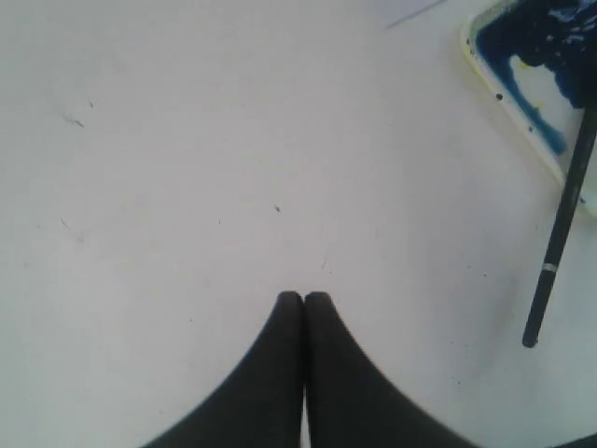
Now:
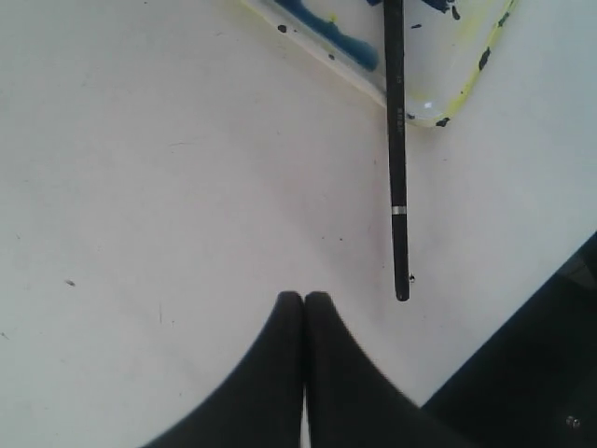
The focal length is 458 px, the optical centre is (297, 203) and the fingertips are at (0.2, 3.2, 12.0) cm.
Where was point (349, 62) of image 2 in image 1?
[542, 139]
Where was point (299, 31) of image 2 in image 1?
[512, 103]
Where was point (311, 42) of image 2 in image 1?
[517, 114]
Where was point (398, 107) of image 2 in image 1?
[575, 187]
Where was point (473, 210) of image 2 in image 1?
out of view
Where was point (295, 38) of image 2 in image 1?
[506, 107]
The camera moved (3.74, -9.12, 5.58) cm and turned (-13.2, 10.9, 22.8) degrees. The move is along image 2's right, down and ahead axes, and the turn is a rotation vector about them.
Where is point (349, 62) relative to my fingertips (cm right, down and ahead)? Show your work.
In image 1: (542, 139)
Lens distortion: small
Without the rotation = (542, 139) rotated by (13.2, -10.9, -22.8) degrees = (392, -39)
Parallax in y = -39 - 62 = -101 px
Pixels from centre = -39 - 203 = -242 px
Depth = (focal length · move down - pixels from centre · move ahead) / parallax = (458 · (-9.12) - (-242) · 5.58) / (-101) = (-4176.96 - (-1350.36)) / (-101) = -2826.6 / (-101) = 28.0 cm
Right of the camera = (x - centre x) · depth / focal length = (349 - 297) · 28.0 / 458 = 3.2 cm
Down from the camera = (y - centre y) · depth / focal length = (62 - 203) · 28.0 / 458 = -8.6 cm
Offset = (right, down, depth) - fingertips = (3.2, -8.6, 28.0) - (0.2, 3.2, 12.0) = (3.0, -11.8, 16.0) cm
If I closed now, would that point be between the fingertips? no
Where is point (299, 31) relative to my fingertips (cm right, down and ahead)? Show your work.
In image 1: (512, 103)
Lens distortion: small
Without the rotation = (512, 103) rotated by (13.2, -10.9, -22.8) degrees = (353, -67)
Parallax in y = -67 - 31 = -98 px
Pixels from centre = -67 - 203 = -270 px
Depth = (focal length · move down - pixels from centre · move ahead) / parallax = (458 · (-9.12) - (-270) · 5.58) / (-98) = (-4176.96 - (-1506.6)) / (-98) = -2670.36 / (-98) = 27.2 cm
Right of the camera = (x - centre x) · depth / focal length = (299 - 297) · 27.2 / 458 = 0.1 cm
Down from the camera = (y - centre y) · depth / focal length = (31 - 203) · 27.2 / 458 = -10.2 cm
Offset = (right, down, depth) - fingertips = (0.1, -10.2, 27.2) - (0.2, 3.2, 12.0) = (-0.1, -13.4, 15.2) cm
If I closed now, would that point be between the fingertips? no
